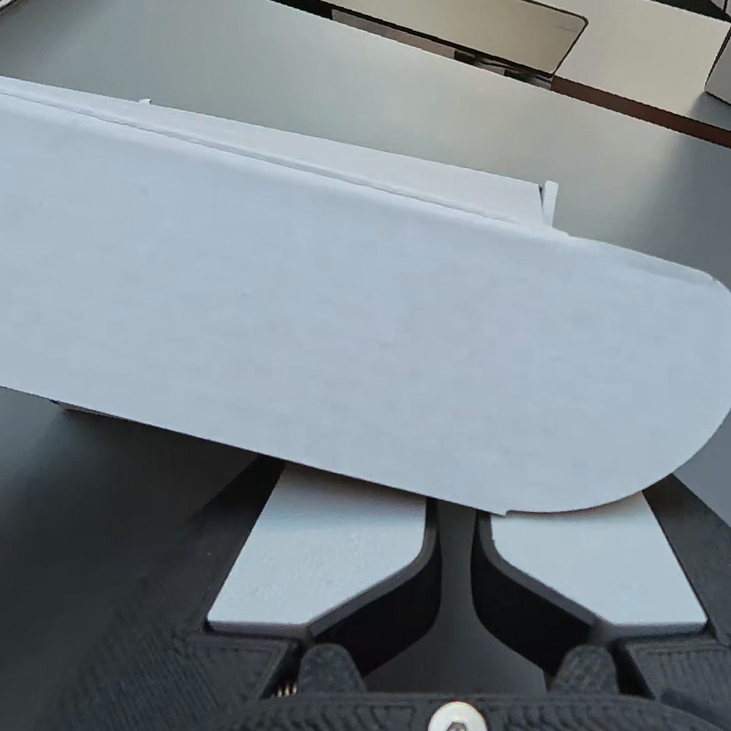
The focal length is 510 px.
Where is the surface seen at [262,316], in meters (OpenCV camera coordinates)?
(-0.015, -0.007, 0.083)

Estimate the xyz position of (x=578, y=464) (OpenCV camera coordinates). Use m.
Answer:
(0.033, 0.015, 0.072)

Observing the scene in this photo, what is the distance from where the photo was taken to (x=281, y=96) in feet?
1.02

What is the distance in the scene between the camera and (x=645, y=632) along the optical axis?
0.06m

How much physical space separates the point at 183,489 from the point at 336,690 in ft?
0.44

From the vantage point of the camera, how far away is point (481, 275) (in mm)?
79

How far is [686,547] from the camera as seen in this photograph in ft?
0.21

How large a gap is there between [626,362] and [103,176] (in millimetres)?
88

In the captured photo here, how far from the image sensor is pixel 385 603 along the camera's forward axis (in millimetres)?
68

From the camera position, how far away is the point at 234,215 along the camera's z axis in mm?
86

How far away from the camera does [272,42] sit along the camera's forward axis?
1.129 ft

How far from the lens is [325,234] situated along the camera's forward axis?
0.08 m

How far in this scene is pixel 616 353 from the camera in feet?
0.24

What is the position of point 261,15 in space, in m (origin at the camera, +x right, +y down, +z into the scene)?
(-0.063, -0.231, 0.365)
